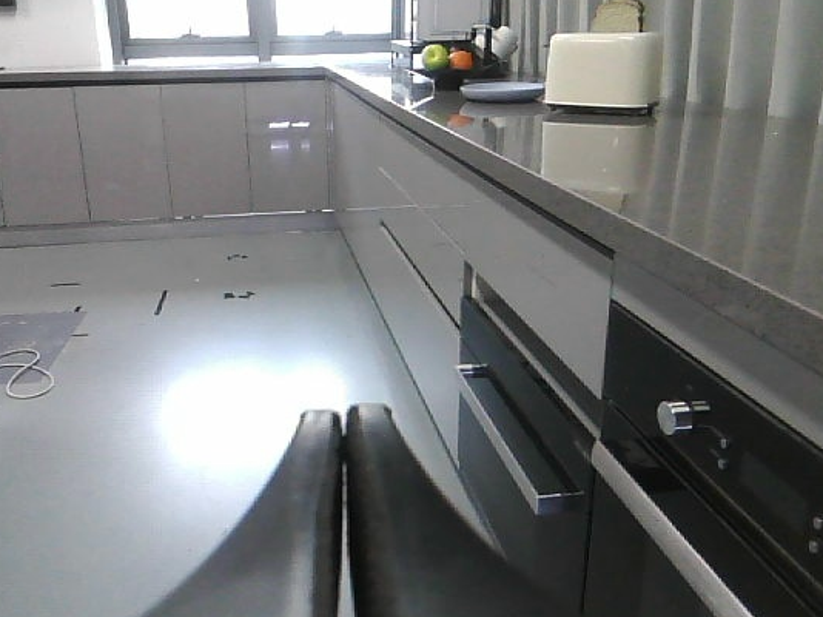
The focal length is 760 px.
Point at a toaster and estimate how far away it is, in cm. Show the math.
Location: (597, 70)
Opposite edges: (547, 68), (659, 72)
Span in pixels = √((659 - 547)² + (72 - 68)²) = 112 px
Actual span ≈ 22.0 cm
Distance = focal length × actual span / span in pixels = 760 × 22.0 / 112 = 149.3 cm
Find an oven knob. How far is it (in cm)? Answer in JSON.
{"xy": [675, 415], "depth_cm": 71.1}
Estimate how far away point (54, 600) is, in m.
1.44
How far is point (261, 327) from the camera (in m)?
2.70
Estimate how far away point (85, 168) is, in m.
3.72
